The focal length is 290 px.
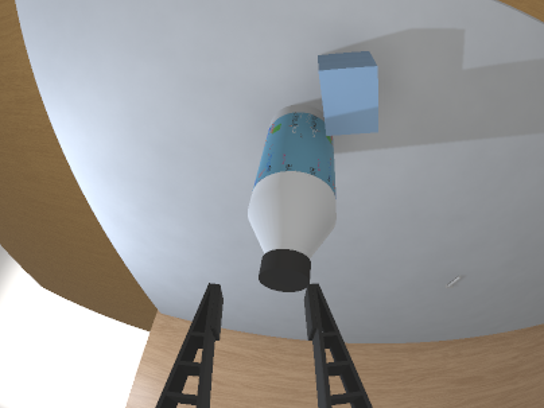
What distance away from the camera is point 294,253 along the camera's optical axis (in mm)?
161

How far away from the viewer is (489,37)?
164 mm

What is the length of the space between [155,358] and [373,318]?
58.0 cm

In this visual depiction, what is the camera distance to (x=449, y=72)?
0.648 ft

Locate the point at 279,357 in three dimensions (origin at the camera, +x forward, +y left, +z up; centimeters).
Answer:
(72.0, -2.2, -42.4)

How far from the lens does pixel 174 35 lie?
208mm

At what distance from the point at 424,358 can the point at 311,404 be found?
356 millimetres

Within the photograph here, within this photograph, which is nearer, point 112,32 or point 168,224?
point 112,32

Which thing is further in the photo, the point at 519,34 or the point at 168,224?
the point at 168,224

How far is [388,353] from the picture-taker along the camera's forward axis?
2.364ft

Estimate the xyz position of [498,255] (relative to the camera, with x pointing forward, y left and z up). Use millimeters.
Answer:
(381, -383, -100)

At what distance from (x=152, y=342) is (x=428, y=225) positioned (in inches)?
29.70

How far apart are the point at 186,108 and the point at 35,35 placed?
0.694ft

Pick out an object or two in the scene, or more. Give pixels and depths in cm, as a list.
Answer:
- block (349,93): 19.4 cm
- bottle (294,197): 17.2 cm

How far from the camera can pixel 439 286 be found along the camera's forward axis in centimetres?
46.3

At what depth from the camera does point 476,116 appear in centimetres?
22.2

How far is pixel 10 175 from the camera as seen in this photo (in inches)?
66.04
